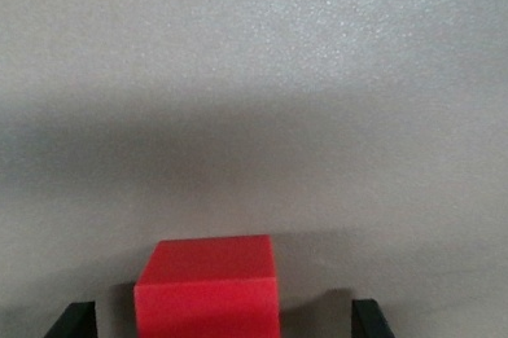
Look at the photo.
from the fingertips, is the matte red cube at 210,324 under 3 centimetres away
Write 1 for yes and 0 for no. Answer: 0
